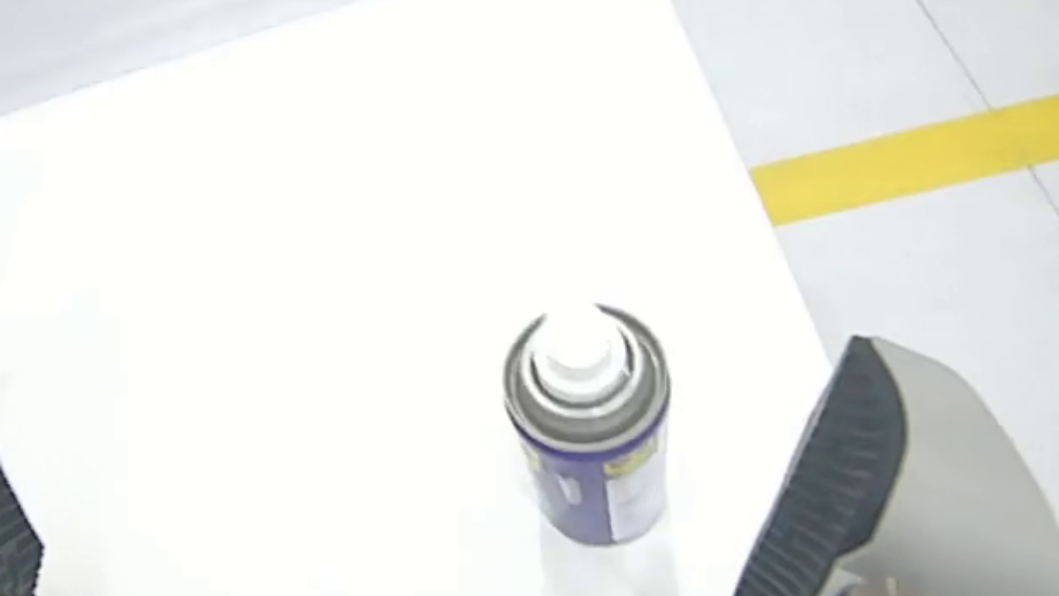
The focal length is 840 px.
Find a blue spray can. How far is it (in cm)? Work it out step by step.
Pixel: (589, 441)
Edges: (512, 425), (665, 425)
Size in pixels = 665 − 512 = 153 px
Real size ≈ 4.1 cm
Depth = focal length × real size ÷ size in pixels = 840 × 4.1 ÷ 153 = 22.5 cm
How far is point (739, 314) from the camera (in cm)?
31.9
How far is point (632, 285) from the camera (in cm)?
33.6
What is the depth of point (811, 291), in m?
0.994
